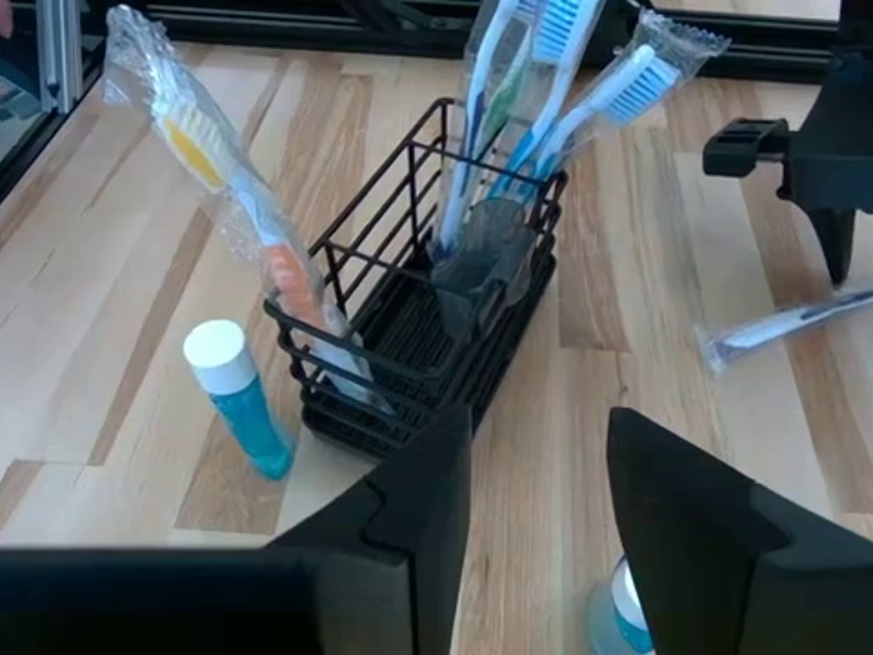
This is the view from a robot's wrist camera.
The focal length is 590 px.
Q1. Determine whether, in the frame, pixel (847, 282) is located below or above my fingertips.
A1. above

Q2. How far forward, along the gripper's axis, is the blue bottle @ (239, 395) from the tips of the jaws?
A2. 11 cm

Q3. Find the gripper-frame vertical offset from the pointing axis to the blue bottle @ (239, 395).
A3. down by 5 cm

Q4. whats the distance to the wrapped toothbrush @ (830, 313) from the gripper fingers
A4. 31 cm

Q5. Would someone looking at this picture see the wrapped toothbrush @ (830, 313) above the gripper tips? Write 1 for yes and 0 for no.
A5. 1

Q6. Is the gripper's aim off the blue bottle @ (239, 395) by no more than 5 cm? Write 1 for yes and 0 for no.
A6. 0

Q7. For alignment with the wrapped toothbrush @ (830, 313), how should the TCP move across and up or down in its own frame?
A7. right by 20 cm, down by 6 cm

